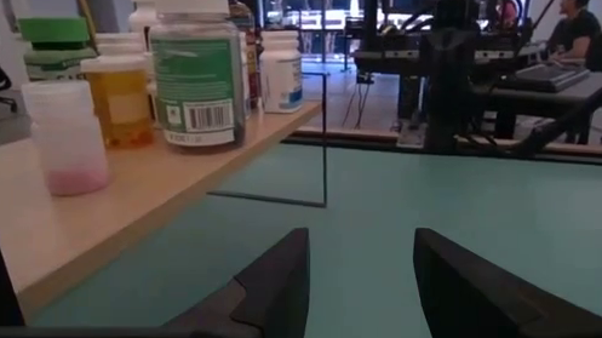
The image puts point (66, 334) at a depth of 0.036 metres.
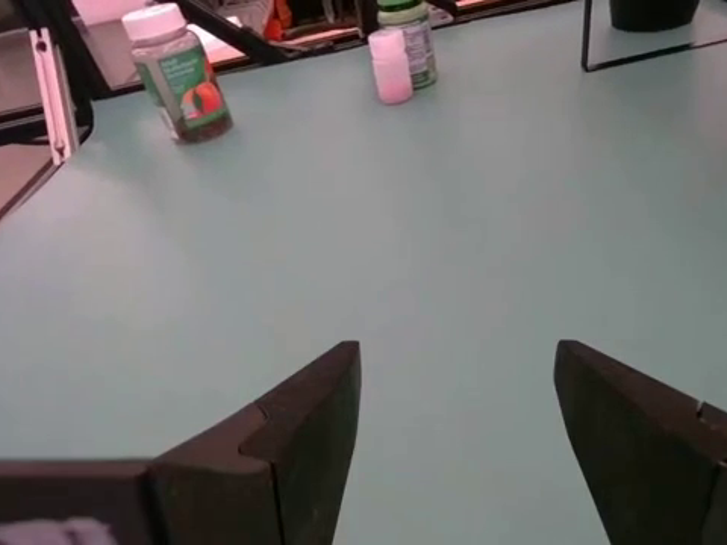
The image puts point (715, 386) at a depth of 0.180 metres.
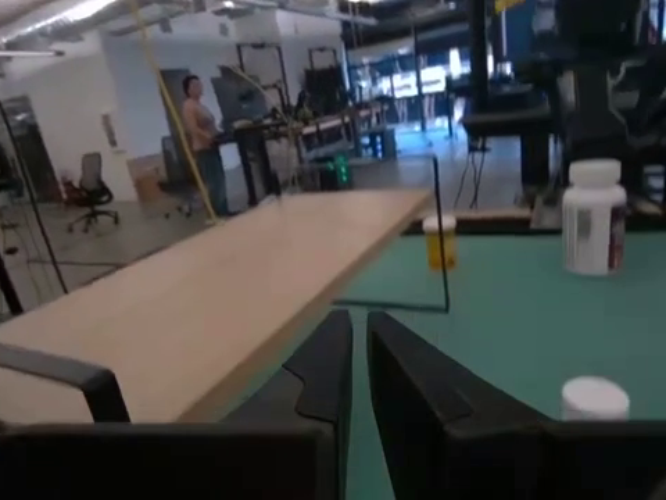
The image puts point (68, 21) at a depth of 4.379 metres.
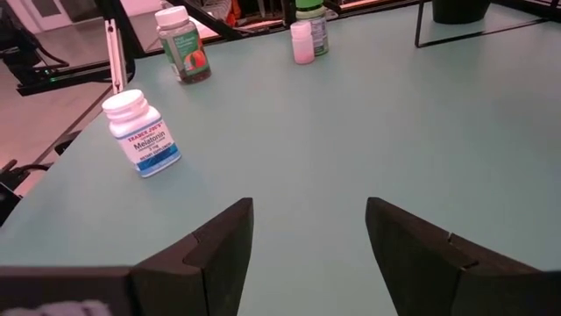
The image puts point (323, 297) at a depth of 0.179 metres.
